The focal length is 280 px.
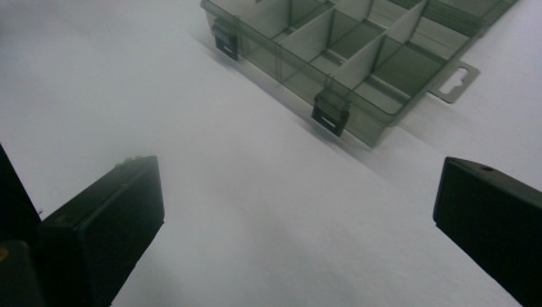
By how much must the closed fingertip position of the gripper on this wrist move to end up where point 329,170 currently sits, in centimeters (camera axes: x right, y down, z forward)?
(3.3, 0.6, 8.5)

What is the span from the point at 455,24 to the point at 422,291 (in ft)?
0.679

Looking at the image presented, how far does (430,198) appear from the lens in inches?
7.24

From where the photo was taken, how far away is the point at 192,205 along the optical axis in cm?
18.9

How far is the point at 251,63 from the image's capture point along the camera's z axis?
249mm

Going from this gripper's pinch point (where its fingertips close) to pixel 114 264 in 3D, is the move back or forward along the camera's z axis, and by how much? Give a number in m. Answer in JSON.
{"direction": "back", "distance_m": 0.047}

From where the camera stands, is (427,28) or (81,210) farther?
(427,28)

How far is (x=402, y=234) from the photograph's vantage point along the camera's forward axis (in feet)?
0.568

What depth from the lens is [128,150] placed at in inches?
8.43

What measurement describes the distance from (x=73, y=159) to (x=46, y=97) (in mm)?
80

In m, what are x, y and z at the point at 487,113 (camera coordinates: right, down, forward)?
(0.171, -0.031, 0.217)

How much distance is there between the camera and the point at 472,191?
0.252 feet

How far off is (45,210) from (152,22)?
0.684ft

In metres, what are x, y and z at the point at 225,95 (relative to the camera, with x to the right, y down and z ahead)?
(-0.038, -0.049, 0.238)

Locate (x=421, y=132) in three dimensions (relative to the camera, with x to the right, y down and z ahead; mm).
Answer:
(115, -16, 210)

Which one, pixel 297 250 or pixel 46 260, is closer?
pixel 46 260

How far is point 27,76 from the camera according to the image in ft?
0.855

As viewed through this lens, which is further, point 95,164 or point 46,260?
point 95,164

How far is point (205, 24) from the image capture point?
0.945 feet

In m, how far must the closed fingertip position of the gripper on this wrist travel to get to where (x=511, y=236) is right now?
0.069

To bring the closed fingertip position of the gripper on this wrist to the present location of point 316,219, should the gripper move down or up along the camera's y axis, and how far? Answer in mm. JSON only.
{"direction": "down", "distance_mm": 37}

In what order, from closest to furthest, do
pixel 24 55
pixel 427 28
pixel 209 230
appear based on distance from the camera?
1. pixel 209 230
2. pixel 427 28
3. pixel 24 55

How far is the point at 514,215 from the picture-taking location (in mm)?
66

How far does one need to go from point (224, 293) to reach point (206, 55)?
20.6 centimetres

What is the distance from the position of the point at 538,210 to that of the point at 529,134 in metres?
0.198

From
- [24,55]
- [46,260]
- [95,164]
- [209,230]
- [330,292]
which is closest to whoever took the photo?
[46,260]
